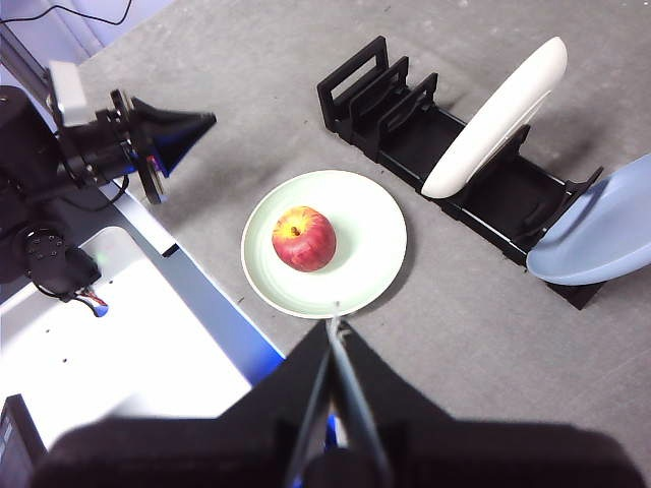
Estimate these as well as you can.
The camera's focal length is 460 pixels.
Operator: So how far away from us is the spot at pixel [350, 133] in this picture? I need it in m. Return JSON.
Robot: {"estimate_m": 0.617}
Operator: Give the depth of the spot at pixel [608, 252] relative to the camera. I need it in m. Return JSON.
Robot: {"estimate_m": 0.409}
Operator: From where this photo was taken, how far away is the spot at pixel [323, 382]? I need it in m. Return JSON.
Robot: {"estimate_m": 0.105}
